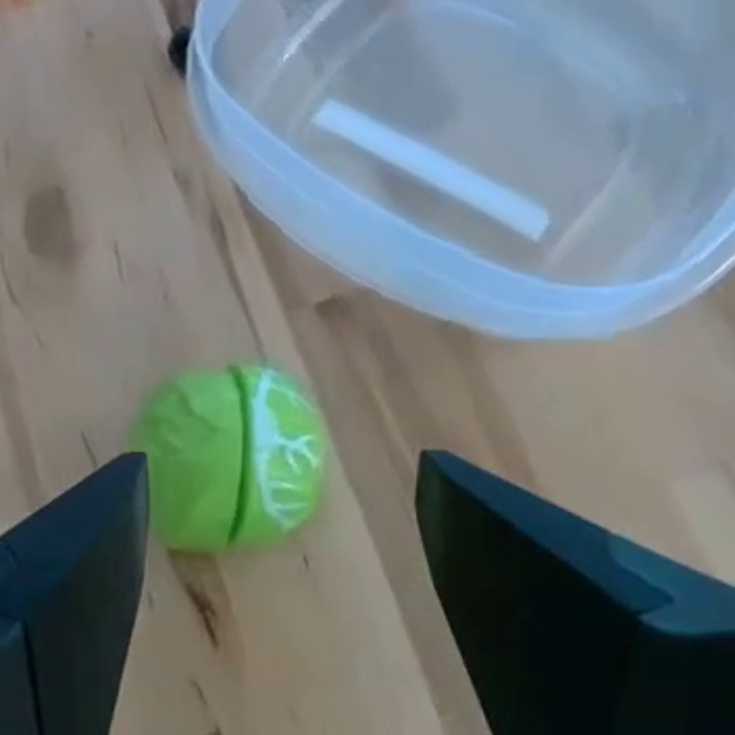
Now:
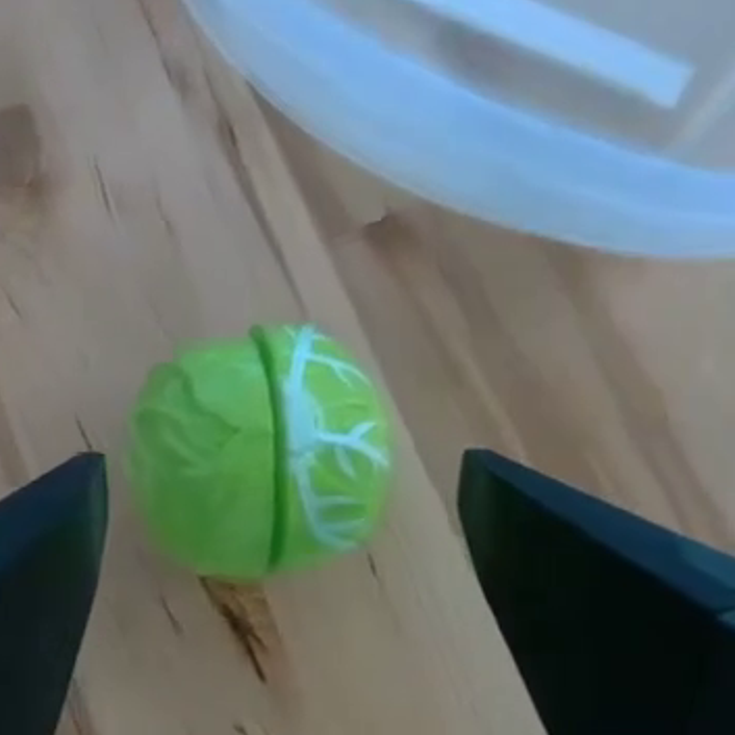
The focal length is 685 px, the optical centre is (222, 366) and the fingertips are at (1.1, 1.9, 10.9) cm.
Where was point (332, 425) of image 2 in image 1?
[284, 433]
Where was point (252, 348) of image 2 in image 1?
[230, 377]
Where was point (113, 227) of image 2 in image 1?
[123, 286]
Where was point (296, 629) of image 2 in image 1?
[241, 591]
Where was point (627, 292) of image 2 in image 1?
[505, 364]
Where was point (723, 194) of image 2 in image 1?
[567, 299]
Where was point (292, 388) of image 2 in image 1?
[258, 404]
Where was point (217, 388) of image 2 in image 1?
[205, 400]
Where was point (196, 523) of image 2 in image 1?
[180, 500]
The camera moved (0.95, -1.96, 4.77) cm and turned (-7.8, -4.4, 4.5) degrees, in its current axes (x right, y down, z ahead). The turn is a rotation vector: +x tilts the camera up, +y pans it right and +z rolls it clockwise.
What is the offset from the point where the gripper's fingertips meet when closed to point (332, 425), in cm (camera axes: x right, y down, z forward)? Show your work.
In image 1: (284, 433)
Lens distortion: small
Without the rotation = (284, 433) rotated by (7.8, 4.4, -4.5) degrees = (339, 333)
Disparity in y = 333 - 425 = -92 px
Pixels from centre = 333 - 366 = -33 px
Depth = (focal length × move down - pixels from centre × move ahead) / disparity = (685 × (-1.96) - (-33) × 4.77) / (-92) = (-1342.6 - (-157.41)) / (-92) = -1185.19 / (-92) = 12.9 cm
Right of the camera = (x - centre x) × depth / focal length = (332 - 222) × 12.9 / 685 = 2.1 cm
Down from the camera = (y - centre y) × depth / focal length = (425 - 366) × 12.9 / 685 = 1.1 cm
Offset = (right, down, depth) - fingertips = (2.1, 1.1, 12.9) - (1.1, 1.9, 10.9) = (1.0, -0.8, 2.0) cm
Would the fingertips close on that exact spot? no
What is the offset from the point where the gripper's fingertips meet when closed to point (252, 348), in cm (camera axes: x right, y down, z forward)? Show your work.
In image 1: (230, 377)
Lens distortion: small
Without the rotation = (230, 377) rotated by (7.8, 4.4, -4.5) degrees = (280, 281)
Disparity in y = 281 - 348 = -67 px
Pixels from centre = 281 - 366 = -85 px
Depth = (focal length × move down - pixels from centre × move ahead) / disparity = (685 × (-1.96) - (-85) × 4.77) / (-67) = (-1342.6 - (-405.45)) / (-67) = -937.15 / (-67) = 14.0 cm
Right of the camera = (x - centre x) × depth / focal length = (252 - 222) × 14.0 / 685 = 0.6 cm
Down from the camera = (y - centre y) × depth / focal length = (348 - 366) × 14.0 / 685 = -0.4 cm
Offset = (right, down, depth) - fingertips = (0.6, -0.4, 14.0) - (1.1, 1.9, 10.9) = (-0.5, -2.3, 3.1) cm
Would the fingertips close on that exact spot? no
